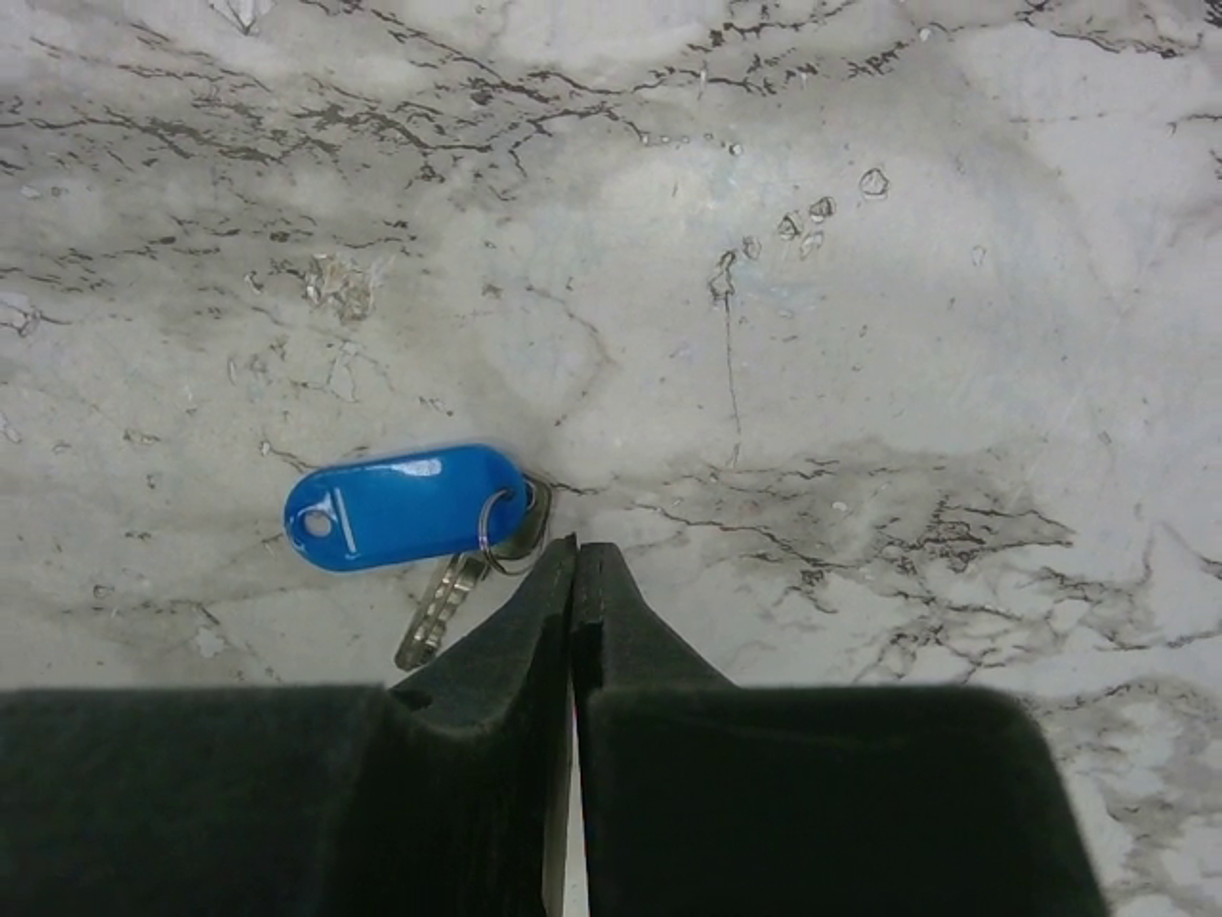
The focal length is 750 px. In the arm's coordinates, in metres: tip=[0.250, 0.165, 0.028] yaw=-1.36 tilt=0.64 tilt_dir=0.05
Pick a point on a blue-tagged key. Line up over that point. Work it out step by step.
Blue-tagged key: pixel (443, 501)
Where the gripper would land: (574, 531)
Offset right in the image ≈ -0.027 m
Offset up in the image ≈ 0.010 m
Image right, in the arm's axes = (cos(yaw), sin(yaw)) = (cos(-1.36), sin(-1.36)) = (0.209, -0.978)
Image up, in the arm's axes = (-sin(yaw), cos(yaw)) = (0.978, 0.209)
Move = offset right × image right + offset up × image up = -0.027 × (0.209, -0.978) + 0.010 × (0.978, 0.209) = (0.004, 0.028) m
Goal = tip + move = (0.250, 0.165) + (0.004, 0.028) = (0.254, 0.193) m
Length of the move = √(0.004² + 0.028²) = 0.028 m
Lined up before the move (within 0.02 m)? 0.028 ≥ 0.02, so no
